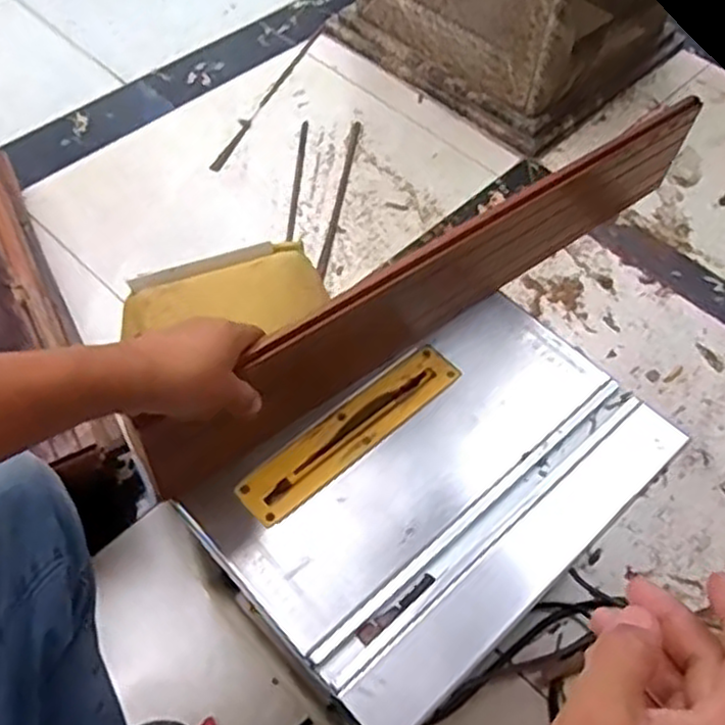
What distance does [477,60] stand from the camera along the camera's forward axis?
128.7cm

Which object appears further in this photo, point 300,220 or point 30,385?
point 300,220

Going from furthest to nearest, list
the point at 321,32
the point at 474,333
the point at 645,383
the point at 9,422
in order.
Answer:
the point at 321,32, the point at 645,383, the point at 474,333, the point at 9,422

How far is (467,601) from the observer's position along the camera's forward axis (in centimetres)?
61.1

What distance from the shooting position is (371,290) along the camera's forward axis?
0.628 metres

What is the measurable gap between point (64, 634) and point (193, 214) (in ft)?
2.650

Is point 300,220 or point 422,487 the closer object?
point 422,487

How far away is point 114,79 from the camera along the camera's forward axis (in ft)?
4.534

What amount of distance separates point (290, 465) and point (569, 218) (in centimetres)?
37.4

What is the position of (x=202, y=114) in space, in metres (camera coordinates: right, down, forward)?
(-0.276, -0.428, 1.315)

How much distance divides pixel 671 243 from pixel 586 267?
15.3cm

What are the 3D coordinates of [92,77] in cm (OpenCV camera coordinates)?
(-48.8, -51.5, 137.5)

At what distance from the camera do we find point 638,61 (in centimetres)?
139.1

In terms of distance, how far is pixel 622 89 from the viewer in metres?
1.372

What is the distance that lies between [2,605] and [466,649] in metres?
0.335

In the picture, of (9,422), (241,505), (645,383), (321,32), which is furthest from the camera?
(321,32)

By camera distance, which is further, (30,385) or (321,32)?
(321,32)

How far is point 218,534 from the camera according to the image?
25.05 inches

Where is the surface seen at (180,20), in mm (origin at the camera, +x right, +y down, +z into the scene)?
(-346, -648, 1444)

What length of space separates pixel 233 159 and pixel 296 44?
315mm

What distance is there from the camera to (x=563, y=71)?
1246mm

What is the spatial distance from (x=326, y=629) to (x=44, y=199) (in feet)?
2.903

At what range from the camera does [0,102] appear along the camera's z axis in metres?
1.353
